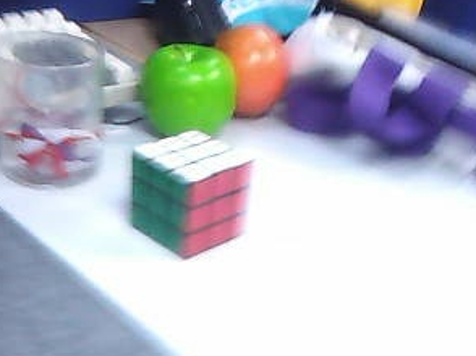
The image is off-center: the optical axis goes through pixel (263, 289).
What translation vector, in mm, points from the camera to the apple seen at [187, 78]? Axes: x forward, y right, z down.
578, -60, -166

